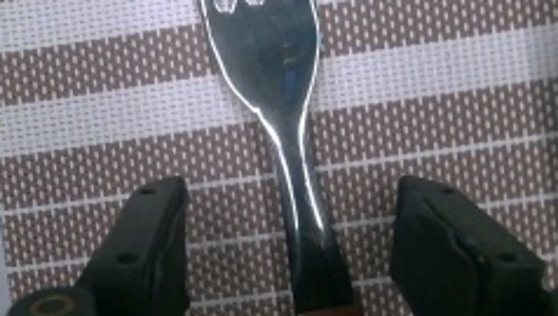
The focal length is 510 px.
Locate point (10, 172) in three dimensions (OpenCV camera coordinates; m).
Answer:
(-0.061, 0.003, 0.110)

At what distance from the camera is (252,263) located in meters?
0.112

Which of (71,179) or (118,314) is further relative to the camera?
(71,179)

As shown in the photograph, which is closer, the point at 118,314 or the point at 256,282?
the point at 118,314

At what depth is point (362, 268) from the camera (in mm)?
113

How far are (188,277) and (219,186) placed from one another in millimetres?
22

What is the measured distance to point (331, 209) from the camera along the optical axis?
11.3 cm

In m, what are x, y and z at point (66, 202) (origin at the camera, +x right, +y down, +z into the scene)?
(-0.048, 0.010, 0.111)

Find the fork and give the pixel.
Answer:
(277, 80)

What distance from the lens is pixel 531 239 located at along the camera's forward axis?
4.47 inches

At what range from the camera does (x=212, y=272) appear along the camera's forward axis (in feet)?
0.367

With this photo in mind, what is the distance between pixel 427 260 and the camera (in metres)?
0.082

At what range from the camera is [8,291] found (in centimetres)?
11.1

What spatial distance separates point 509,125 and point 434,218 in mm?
45

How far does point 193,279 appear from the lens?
0.367 feet

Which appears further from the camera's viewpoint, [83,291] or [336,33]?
[336,33]
